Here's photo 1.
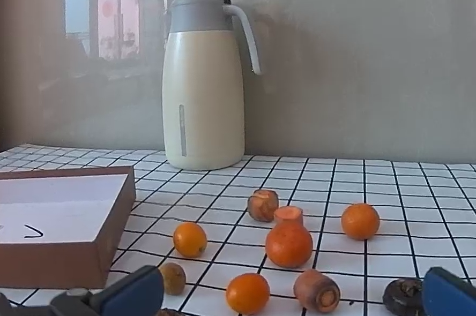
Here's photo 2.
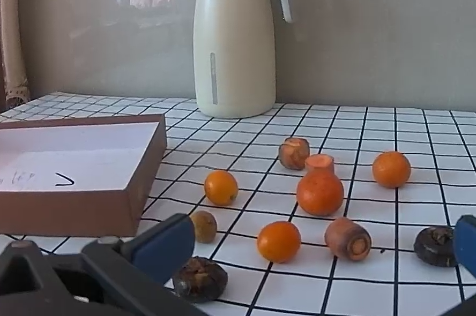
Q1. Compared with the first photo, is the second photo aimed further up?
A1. no

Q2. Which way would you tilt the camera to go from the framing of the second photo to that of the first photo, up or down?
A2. up

